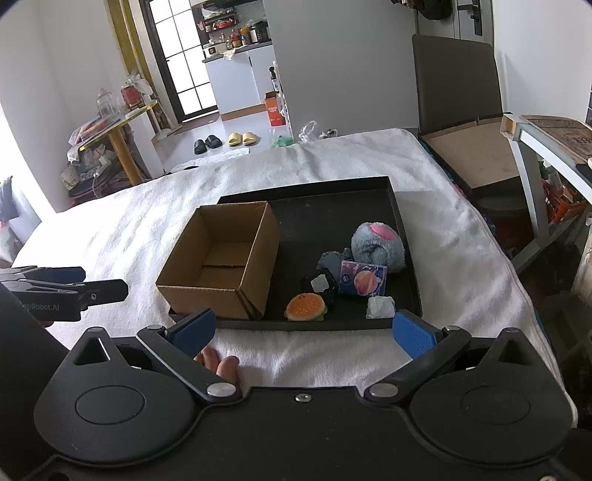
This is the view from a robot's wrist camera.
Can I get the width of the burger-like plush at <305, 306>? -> Around 5.7 cm across.
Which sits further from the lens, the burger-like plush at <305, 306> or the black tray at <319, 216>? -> I'd go with the black tray.
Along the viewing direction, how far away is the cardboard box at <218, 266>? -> Looks like 50.7 cm.
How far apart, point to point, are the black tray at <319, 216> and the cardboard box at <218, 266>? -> They're about 22.8 cm apart.
